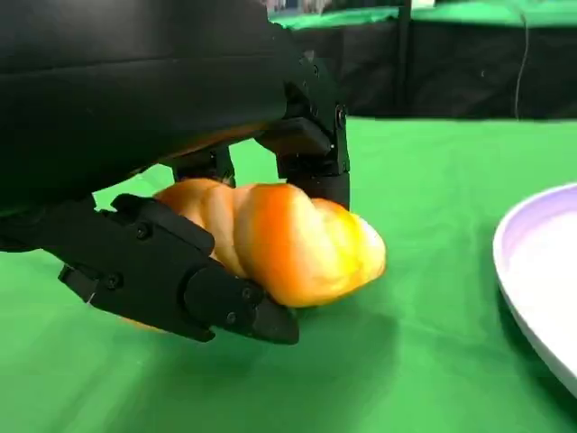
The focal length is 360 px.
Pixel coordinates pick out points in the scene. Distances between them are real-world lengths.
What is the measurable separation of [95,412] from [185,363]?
35mm

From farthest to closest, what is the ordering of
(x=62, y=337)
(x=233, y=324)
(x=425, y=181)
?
(x=425, y=181), (x=62, y=337), (x=233, y=324)

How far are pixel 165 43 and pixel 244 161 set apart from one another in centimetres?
28.5

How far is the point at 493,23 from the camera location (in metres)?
0.652

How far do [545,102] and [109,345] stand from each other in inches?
32.25

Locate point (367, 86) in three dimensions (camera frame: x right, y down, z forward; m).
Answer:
(0.162, -0.290, 0.776)

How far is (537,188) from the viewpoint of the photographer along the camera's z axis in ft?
0.772

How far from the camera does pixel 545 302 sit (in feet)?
0.474

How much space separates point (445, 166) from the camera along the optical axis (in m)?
0.281

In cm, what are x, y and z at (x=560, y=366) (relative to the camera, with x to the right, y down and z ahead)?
(8.0, 4.5, 10.6)

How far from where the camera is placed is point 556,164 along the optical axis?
26.4 cm

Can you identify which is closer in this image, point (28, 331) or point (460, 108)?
point (28, 331)

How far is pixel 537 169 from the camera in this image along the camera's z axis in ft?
0.851

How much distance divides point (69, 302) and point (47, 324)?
0.015m

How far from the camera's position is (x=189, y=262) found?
3.55 inches

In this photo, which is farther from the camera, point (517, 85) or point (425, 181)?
point (517, 85)

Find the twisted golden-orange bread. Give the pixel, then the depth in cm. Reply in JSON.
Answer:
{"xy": [289, 244], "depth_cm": 11.0}

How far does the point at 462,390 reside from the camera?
0.394 feet
